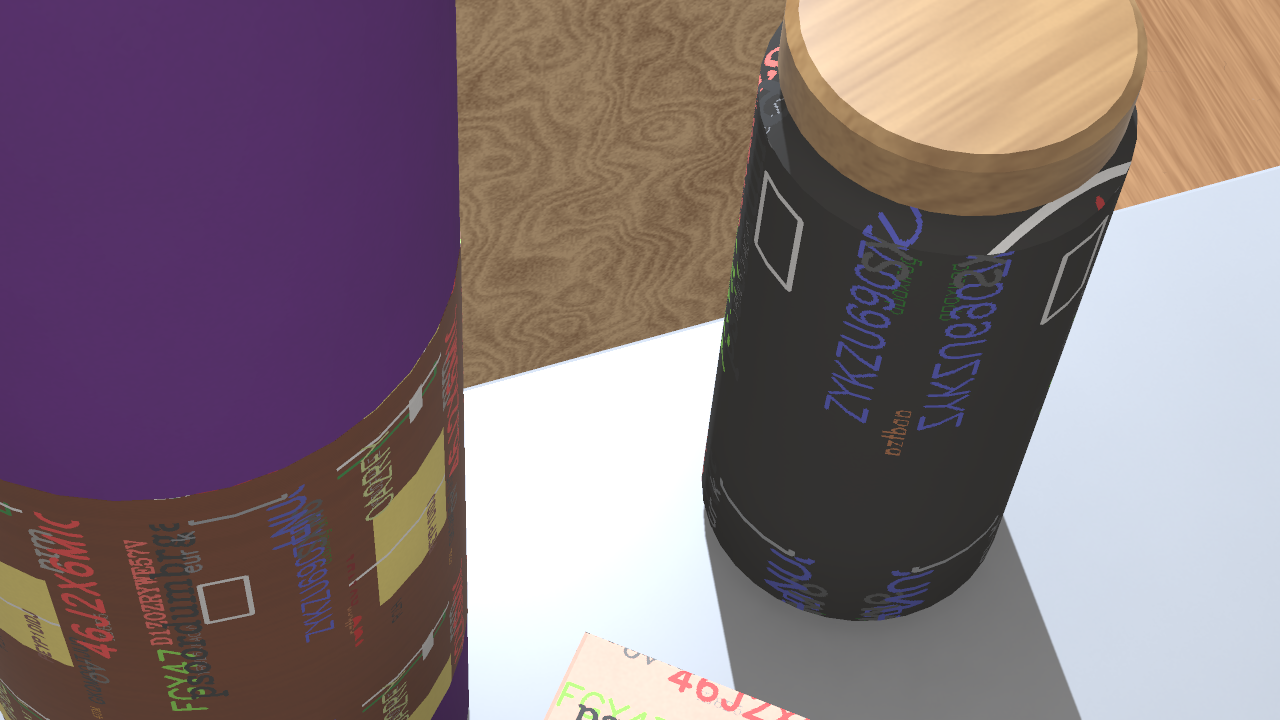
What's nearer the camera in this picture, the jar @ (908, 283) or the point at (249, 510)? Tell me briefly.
The point at (249, 510) is closer.
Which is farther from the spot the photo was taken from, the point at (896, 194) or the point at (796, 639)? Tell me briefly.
The point at (796, 639) is further.
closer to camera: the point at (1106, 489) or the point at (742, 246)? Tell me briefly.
That would be the point at (742, 246).
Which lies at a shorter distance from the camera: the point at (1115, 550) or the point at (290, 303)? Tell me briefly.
the point at (290, 303)
